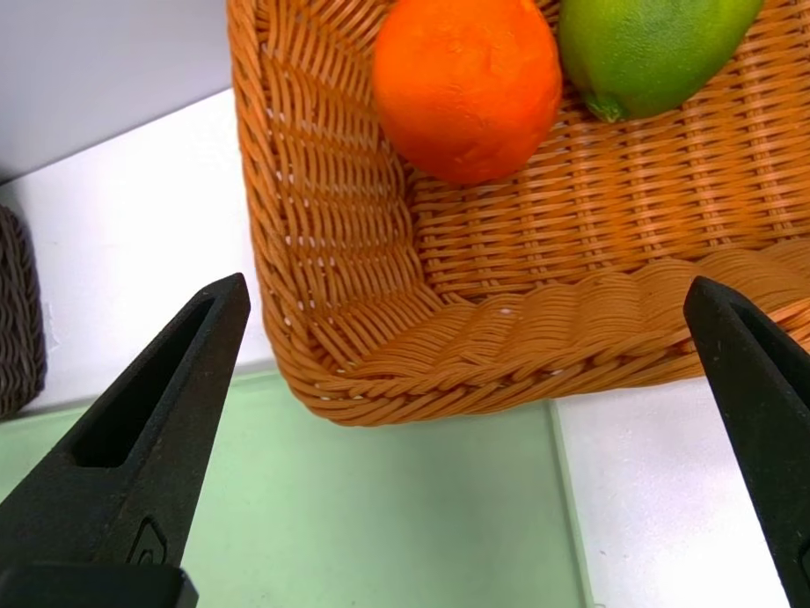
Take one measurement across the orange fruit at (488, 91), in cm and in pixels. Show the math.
Actual size ≈ 6.8 cm
Edge pixels: (374, 91), (561, 91)
Size in pixels = 561 − 374 = 187 px
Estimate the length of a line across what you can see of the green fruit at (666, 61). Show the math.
Actual size ≈ 5.5 cm
Edge pixels: (562, 61), (726, 61)
Size in pixels = 726 − 562 = 164 px
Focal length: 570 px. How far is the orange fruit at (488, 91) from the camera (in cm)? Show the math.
Distance from the camera = focal length × actual size ÷ size in pixels = 570 × 6.8 ÷ 187 = 20.7 cm
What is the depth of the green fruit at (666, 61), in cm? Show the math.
Distance from the camera = focal length × actual size ÷ size in pixels = 570 × 5.5 ÷ 164 = 19.1 cm
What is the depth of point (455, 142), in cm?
20.7
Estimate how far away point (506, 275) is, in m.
0.251
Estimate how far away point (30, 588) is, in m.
0.055
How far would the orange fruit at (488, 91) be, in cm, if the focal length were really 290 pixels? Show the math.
Distance from the camera = focal length × actual size ÷ size in pixels = 290 × 6.8 ÷ 187 = 10.5 cm
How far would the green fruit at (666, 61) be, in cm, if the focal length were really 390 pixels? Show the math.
Distance from the camera = focal length × actual size ÷ size in pixels = 390 × 5.5 ÷ 164 = 13.1 cm
